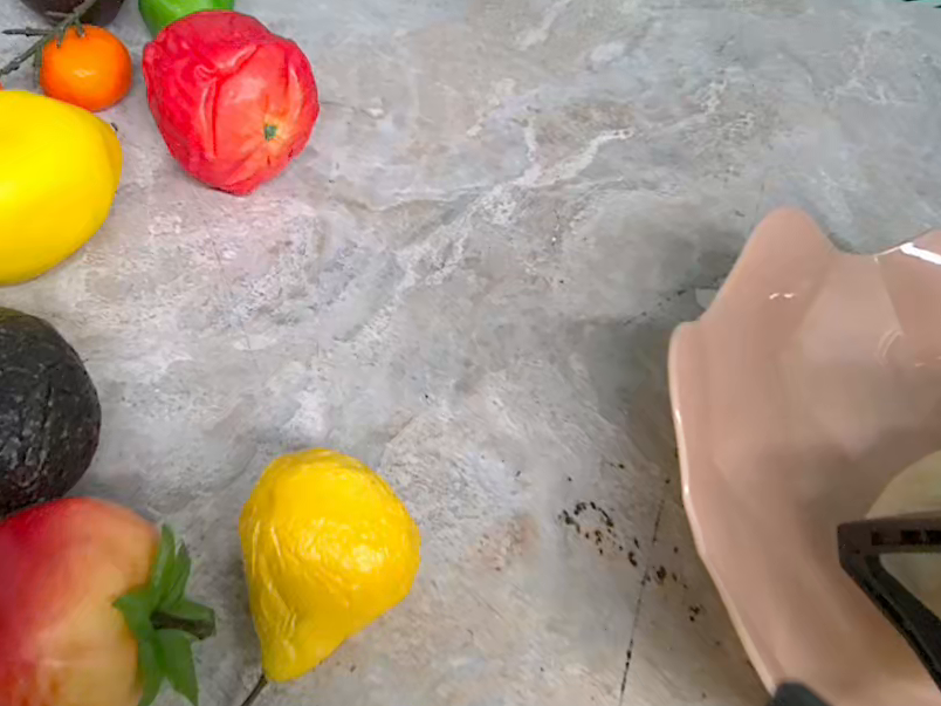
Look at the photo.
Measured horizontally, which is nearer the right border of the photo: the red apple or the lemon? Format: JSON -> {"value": "the red apple"}
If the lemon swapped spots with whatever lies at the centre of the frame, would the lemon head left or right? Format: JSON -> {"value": "right"}
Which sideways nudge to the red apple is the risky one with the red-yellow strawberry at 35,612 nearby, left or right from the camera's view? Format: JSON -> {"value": "left"}
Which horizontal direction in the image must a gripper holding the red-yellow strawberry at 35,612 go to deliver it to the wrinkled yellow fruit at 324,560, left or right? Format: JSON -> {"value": "right"}
